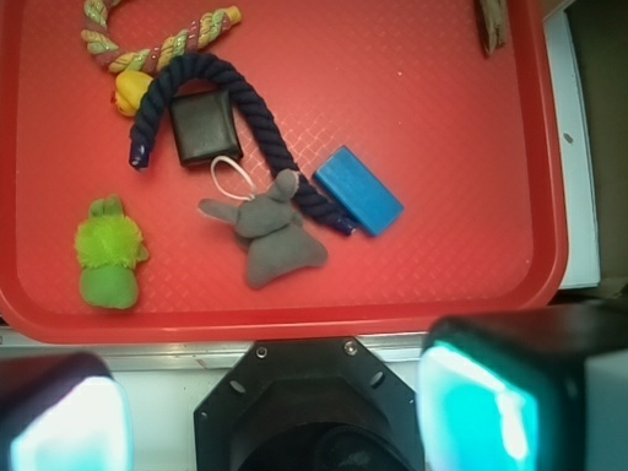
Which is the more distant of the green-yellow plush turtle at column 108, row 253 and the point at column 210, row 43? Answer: The point at column 210, row 43
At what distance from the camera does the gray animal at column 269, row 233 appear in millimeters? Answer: Approximately 249 mm
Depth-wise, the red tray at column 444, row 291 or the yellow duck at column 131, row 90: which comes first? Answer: The yellow duck
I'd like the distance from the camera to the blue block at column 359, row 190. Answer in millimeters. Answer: Approximately 275 mm
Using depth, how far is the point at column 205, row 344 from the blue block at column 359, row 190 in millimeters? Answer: Approximately 149 mm
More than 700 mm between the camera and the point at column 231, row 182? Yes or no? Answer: No
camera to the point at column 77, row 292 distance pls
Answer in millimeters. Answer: Approximately 264 mm
